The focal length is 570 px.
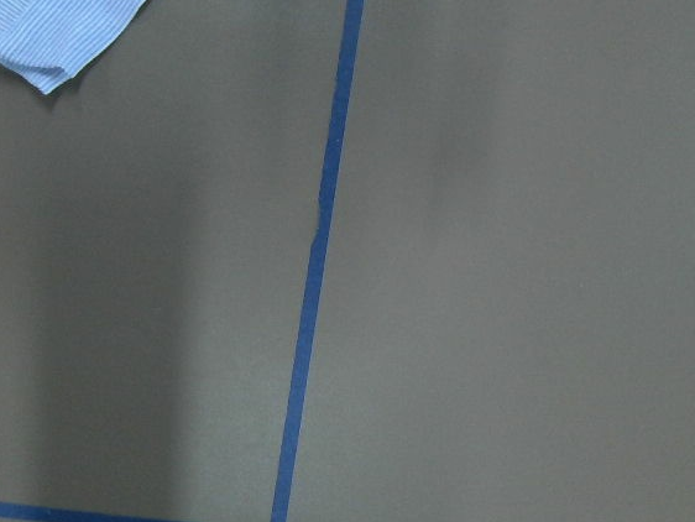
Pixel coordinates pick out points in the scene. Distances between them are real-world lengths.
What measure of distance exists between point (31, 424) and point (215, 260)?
5.98 inches

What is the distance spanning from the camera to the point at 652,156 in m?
0.369

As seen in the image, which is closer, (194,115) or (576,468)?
(194,115)

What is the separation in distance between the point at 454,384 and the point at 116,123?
0.263 m

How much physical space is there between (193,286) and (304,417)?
4.26 inches

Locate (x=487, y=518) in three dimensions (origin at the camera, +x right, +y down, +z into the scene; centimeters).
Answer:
(9.3, 17.0, 37.9)

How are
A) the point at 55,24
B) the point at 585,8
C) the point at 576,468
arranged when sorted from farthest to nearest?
the point at 576,468
the point at 585,8
the point at 55,24

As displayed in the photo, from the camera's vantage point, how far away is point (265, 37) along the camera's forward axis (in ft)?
1.109

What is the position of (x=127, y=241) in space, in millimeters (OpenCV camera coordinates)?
(-132, -12, 341)

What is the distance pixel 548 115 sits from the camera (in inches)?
14.17

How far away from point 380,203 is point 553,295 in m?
0.127

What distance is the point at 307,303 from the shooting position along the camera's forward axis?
355mm

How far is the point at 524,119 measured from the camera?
0.359 m

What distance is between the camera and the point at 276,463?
36.2 cm

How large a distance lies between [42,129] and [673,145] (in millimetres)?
388

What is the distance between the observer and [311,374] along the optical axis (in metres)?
0.359

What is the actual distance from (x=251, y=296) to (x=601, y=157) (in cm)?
23.6

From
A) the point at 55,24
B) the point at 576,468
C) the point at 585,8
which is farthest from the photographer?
the point at 576,468

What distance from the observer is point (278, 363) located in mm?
357

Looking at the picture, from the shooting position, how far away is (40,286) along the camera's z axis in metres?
0.338

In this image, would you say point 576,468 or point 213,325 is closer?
point 213,325

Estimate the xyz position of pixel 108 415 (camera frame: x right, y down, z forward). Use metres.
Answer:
(-0.148, 0.095, 0.348)
